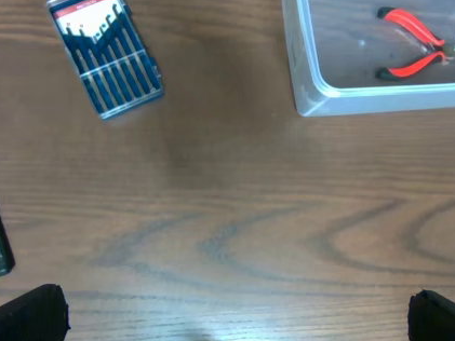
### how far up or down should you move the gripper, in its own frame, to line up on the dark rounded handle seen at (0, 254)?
12.7 centimeters down

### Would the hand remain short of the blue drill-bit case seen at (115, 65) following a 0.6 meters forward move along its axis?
no

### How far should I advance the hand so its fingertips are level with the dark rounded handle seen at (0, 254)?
18.6 centimeters

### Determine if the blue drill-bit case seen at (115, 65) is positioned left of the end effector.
yes

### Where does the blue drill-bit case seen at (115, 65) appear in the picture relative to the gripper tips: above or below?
above

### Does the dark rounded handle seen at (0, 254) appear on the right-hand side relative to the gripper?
no

